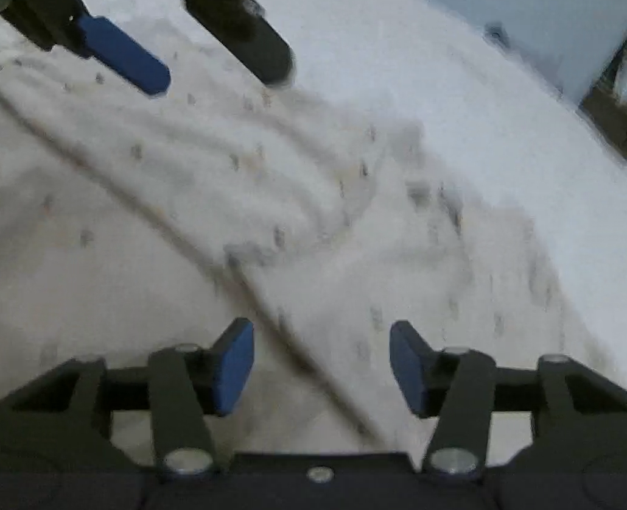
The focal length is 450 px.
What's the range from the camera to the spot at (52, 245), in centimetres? roughly 17.1 centimetres
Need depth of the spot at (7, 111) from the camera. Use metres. roughly 0.212 metres
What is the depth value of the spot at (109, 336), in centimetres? roughly 15.6 centimetres
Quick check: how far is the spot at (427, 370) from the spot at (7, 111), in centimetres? roughly 26.0 centimetres
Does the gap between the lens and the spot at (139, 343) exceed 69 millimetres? yes
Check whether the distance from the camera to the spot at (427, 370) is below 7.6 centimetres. no
